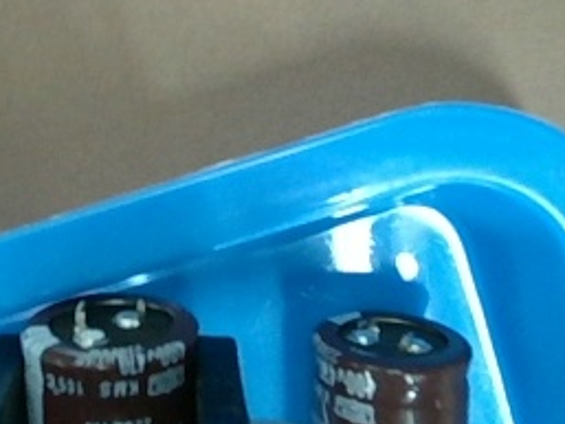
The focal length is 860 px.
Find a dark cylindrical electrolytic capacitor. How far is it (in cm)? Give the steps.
Location: (390, 370)
Endpoints: (315, 395), (467, 395)
Size in pixels = 467 - 315 = 152 px
True size ≈ 2.8 cm
Distance = focal length · true size / size in pixels = 860 · 2.8 / 152 = 15.8 cm
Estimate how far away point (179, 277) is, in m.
0.18
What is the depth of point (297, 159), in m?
0.15
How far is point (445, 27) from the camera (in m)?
0.18
